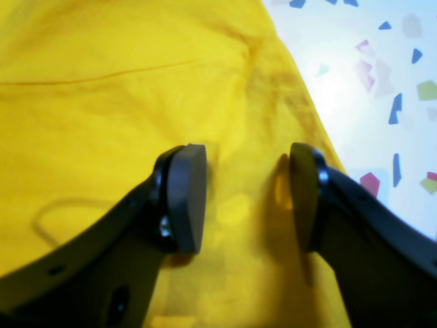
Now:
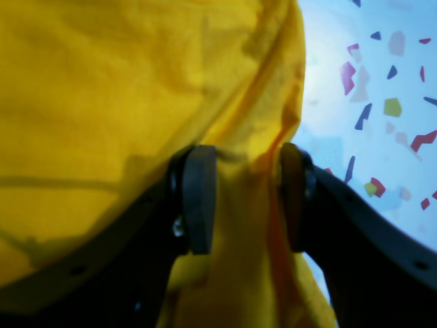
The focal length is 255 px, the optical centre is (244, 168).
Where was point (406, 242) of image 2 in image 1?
on the gripper
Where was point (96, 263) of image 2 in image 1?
on the gripper
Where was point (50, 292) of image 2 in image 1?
on the gripper
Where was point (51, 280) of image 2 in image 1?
on the gripper
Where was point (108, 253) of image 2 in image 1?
on the gripper
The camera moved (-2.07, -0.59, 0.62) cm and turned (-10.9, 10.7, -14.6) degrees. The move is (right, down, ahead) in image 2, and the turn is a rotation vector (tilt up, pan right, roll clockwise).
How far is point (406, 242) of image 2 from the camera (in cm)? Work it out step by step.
Match in image 1: it moves with the camera, so can't triangulate
Estimated depth ≈ 6.0 cm
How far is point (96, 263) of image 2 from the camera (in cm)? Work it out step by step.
Match in image 1: it moves with the camera, so can't triangulate
Estimated depth ≈ 5.7 cm
